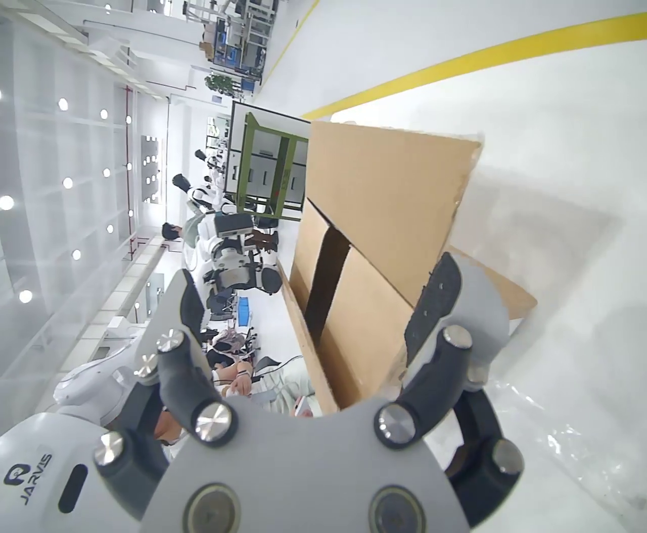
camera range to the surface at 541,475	0.22 m
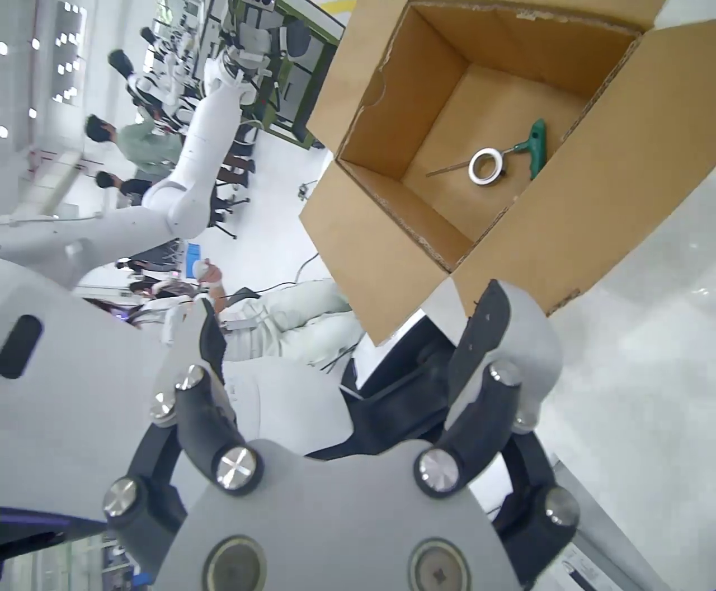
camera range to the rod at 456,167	0.44 m
